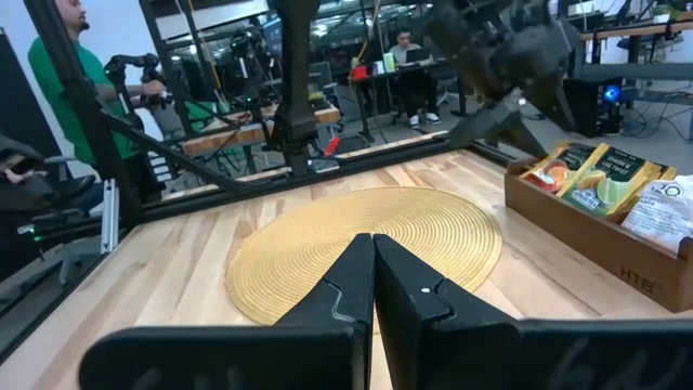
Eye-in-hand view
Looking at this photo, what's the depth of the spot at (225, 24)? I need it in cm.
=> about 473 centimetres
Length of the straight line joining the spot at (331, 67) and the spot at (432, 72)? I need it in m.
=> about 1.26 metres
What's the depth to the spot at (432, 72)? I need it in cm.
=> about 375 centimetres
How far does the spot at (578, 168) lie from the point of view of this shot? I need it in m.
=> about 0.41 metres
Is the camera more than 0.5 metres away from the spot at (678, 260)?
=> no
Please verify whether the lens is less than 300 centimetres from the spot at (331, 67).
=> no
